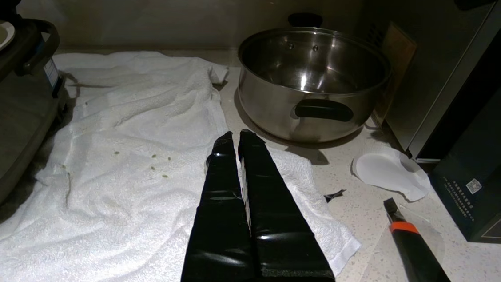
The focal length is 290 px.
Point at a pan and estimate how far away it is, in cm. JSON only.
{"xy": [314, 81], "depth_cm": 58.3}
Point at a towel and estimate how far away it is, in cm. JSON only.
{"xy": [133, 170], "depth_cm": 43.3}
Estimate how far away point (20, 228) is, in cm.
36.0
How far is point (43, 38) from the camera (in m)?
0.442
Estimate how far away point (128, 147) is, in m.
0.468
